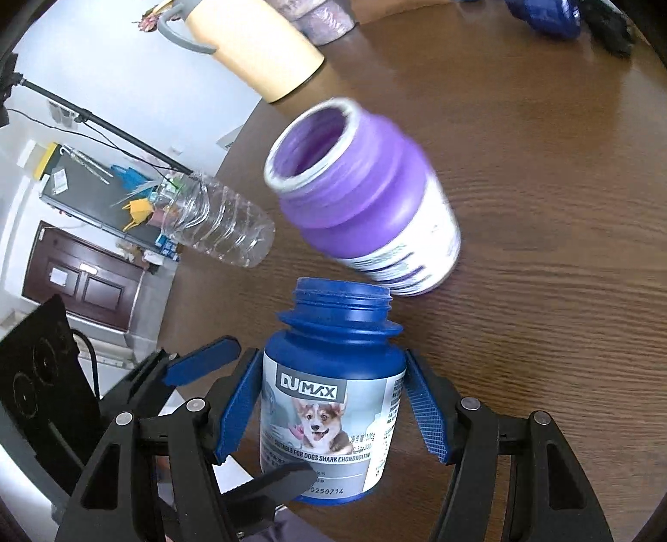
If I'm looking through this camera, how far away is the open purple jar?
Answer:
90 millimetres or so.
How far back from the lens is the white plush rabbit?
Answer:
This image doesn't seem to have a white plush rabbit in it.
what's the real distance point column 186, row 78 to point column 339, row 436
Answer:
I'd say 1126 millimetres.
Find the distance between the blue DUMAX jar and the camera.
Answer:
The blue DUMAX jar sits about 81 millimetres away.
